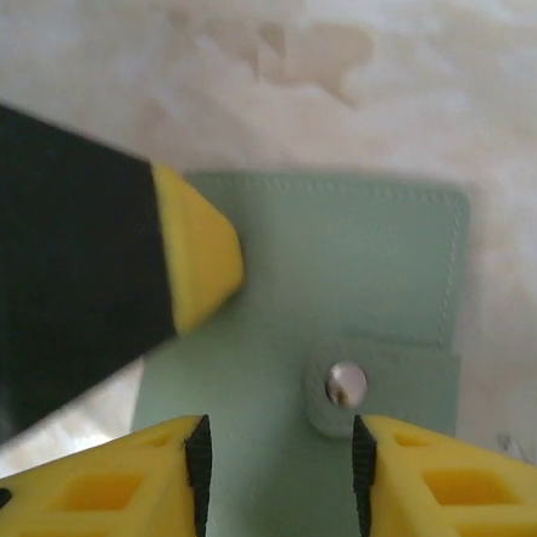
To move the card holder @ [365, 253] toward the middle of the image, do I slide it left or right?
left

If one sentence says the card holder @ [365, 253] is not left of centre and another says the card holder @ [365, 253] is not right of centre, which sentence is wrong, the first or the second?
the second

